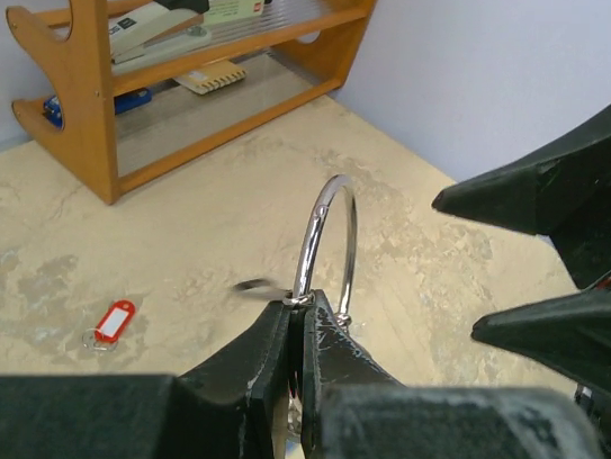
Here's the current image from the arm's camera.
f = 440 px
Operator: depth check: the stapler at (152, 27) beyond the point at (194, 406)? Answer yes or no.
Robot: Yes
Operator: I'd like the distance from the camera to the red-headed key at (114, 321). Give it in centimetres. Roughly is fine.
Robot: 43
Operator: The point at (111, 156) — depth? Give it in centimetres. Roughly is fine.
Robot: 46
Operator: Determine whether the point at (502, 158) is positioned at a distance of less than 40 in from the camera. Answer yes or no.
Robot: Yes
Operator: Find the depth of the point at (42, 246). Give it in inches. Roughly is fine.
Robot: 19
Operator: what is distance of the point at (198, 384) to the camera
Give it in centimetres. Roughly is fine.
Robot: 7
